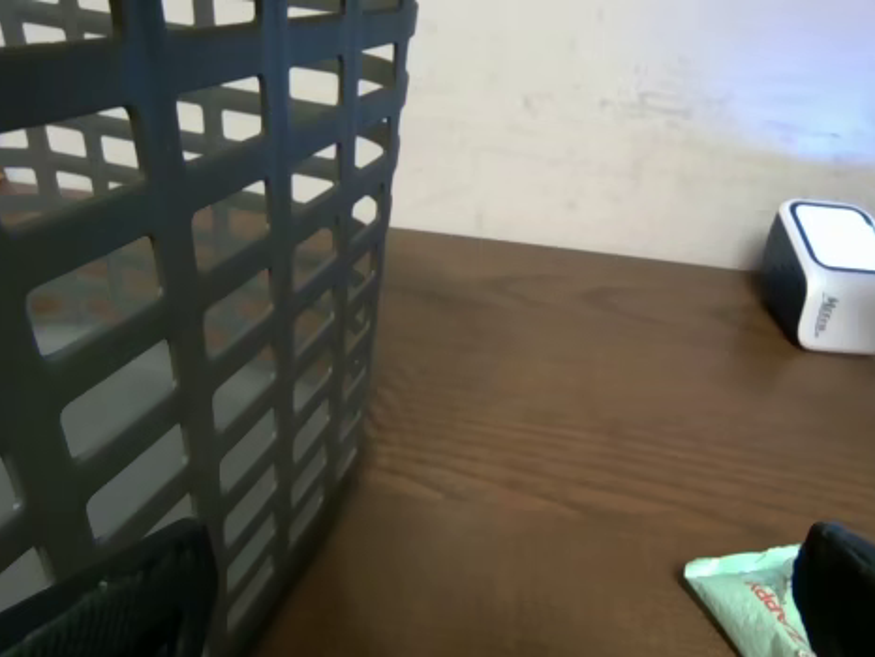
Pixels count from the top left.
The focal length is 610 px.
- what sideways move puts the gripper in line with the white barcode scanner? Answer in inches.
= right: 10.0
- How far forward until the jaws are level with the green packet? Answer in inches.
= 5.0
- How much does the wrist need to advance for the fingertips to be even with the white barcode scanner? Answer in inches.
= 14.0
